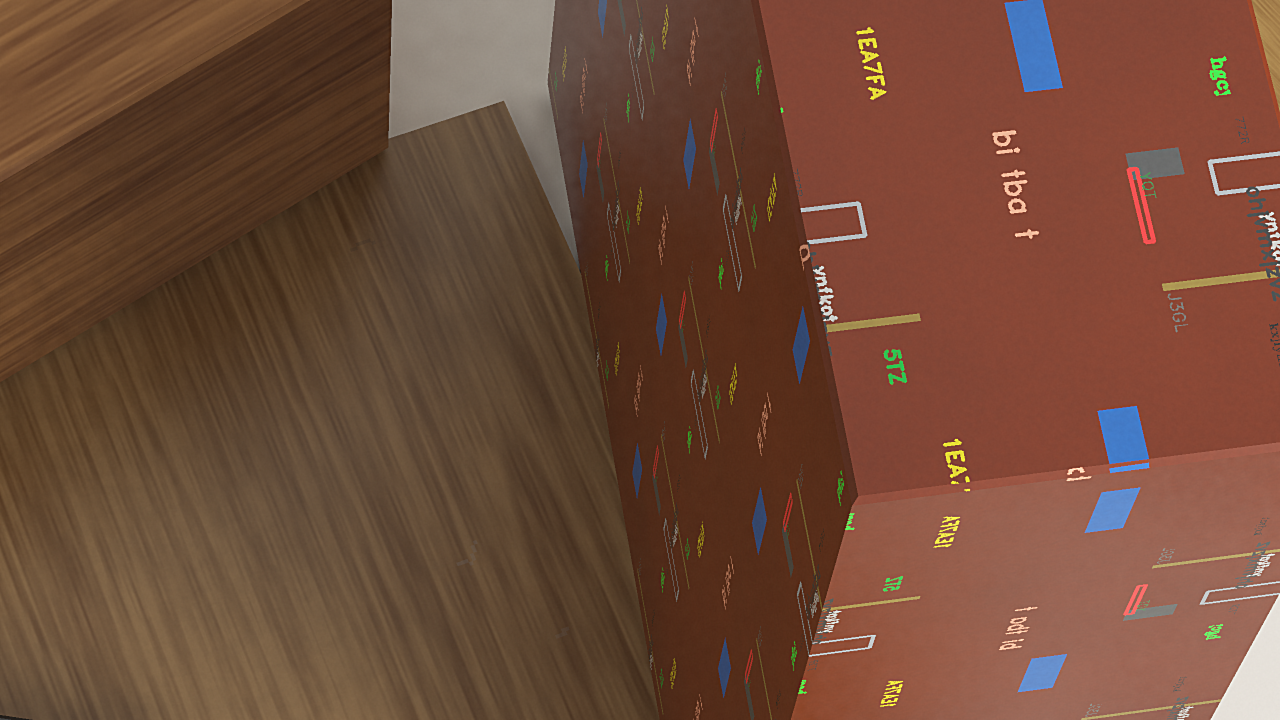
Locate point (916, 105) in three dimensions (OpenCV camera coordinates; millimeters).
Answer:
(33, -31, 510)

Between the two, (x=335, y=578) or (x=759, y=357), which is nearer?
(x=759, y=357)

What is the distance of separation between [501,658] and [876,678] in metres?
0.160

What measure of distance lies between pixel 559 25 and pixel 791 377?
0.203 meters

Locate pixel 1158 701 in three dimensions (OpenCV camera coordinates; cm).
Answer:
(7.0, 4.6, 57.2)

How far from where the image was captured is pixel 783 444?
1.747 ft

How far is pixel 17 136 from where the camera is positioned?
2.141 ft

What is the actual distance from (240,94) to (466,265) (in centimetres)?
6.3

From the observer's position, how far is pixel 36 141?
2.140 feet

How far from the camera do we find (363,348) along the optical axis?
0.717m

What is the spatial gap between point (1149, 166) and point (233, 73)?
206 mm

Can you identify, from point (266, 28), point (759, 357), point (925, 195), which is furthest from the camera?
point (266, 28)

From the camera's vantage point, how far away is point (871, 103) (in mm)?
510

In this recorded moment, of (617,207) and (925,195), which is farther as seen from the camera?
(617,207)

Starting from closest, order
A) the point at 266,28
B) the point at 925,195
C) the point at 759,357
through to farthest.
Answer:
the point at 925,195
the point at 759,357
the point at 266,28

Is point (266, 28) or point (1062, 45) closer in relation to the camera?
point (1062, 45)

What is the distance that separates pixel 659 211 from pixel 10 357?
0.138 m

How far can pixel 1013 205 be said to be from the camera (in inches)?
19.91

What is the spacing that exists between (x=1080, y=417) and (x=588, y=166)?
0.702 feet

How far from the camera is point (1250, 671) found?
705mm

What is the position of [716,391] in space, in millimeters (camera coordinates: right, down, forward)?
(11, 4, 584)

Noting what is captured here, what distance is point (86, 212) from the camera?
0.678 meters

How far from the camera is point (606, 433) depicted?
71.4 cm
